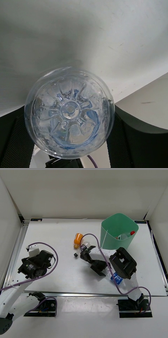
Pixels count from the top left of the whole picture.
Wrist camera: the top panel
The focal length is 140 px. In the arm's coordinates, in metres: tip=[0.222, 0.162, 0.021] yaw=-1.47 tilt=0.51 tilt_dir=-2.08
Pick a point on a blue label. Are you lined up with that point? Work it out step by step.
Blue label: at (93, 120)
Where the gripper would land: (66, 87)
Error right in the image ≈ 0.005 m
Error up in the image ≈ 0.039 m (measured parallel to the ground, though from here the point appears below the landing spot)
Image right, in the arm's axes = (cos(yaw), sin(yaw)) = (cos(-1.47), sin(-1.47)) = (0.101, -0.995)
Image up, in the arm's axes = (-sin(yaw), cos(yaw)) = (0.995, 0.101)
Move = error right * image right + error up * image up = 0.005 * (0.101, -0.995) + 0.039 * (0.995, 0.101) = (0.039, -0.001) m
Target = tip + move = (0.222, 0.162) + (0.039, -0.001) = (0.261, 0.161) m
Length of the move = sqrt(0.039^2 + (-0.001)^2) = 0.039 m
Lined up (within 0.02 m)? 0.039 >= 0.02, so no
